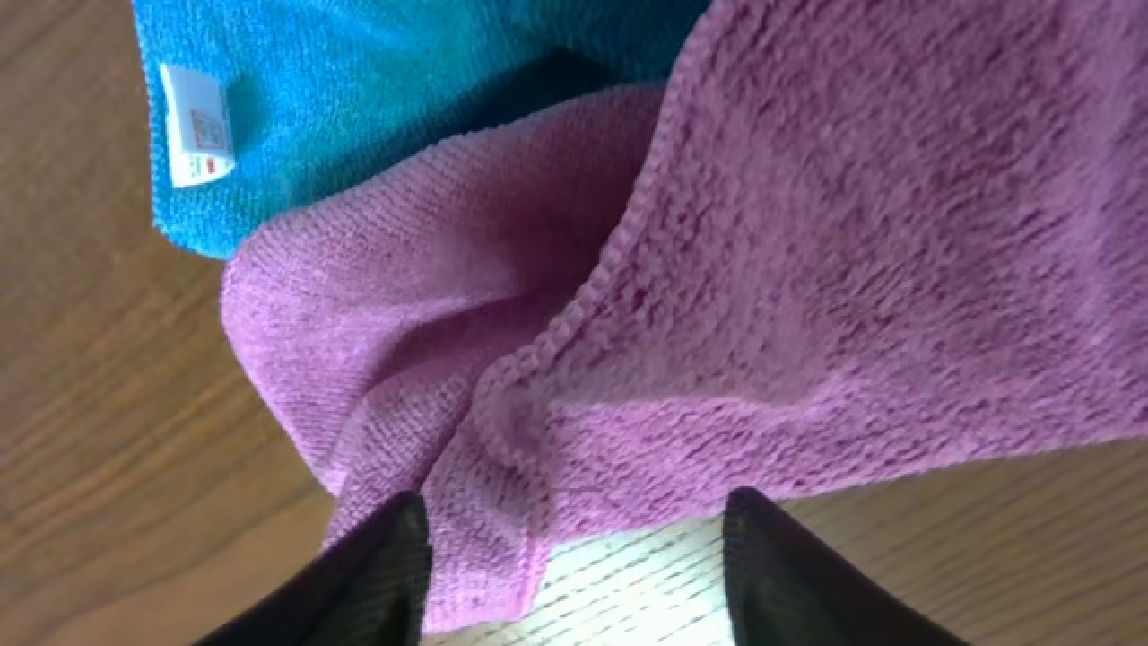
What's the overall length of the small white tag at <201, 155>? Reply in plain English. Probably 25 mm.
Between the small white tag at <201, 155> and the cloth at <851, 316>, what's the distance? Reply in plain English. ~146 mm
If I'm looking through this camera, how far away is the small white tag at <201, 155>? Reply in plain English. About 136 mm.
